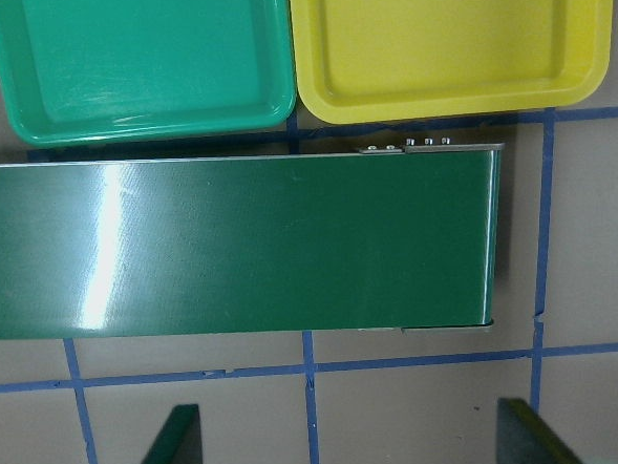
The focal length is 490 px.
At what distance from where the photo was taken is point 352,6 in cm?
42.7

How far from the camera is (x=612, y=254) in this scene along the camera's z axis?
1.579 feet

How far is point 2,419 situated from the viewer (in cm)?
52.3

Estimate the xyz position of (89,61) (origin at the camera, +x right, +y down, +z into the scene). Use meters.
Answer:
(-0.195, -0.152, 0.435)

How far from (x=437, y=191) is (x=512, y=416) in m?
0.279

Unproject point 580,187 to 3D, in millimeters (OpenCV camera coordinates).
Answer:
(259, -43, 465)

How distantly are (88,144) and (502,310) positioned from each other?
1.397ft

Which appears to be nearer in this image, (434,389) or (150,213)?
(150,213)

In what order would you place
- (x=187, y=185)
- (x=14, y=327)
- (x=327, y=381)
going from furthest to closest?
(x=327, y=381) > (x=14, y=327) > (x=187, y=185)

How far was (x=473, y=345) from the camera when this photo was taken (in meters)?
0.504

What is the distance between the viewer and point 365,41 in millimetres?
434

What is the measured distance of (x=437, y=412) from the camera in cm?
52.2

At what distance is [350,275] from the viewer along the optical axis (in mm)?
411

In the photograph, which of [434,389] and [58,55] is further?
[434,389]

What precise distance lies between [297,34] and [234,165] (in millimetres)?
124

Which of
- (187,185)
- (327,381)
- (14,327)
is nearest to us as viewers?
(187,185)

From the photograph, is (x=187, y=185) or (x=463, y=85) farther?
(x=463, y=85)

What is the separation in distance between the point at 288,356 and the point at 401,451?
6.67 inches

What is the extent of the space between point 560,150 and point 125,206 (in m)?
0.394

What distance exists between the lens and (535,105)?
418 mm

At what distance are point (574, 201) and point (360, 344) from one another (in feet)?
0.826

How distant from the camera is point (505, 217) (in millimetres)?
472

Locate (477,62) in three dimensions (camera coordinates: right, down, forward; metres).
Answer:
(0.151, -0.151, 0.437)
